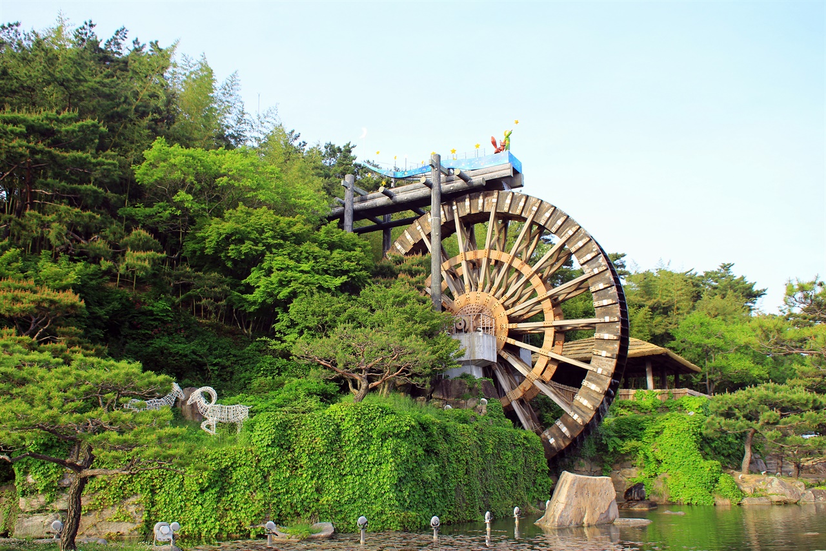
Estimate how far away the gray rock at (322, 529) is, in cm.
1044.5
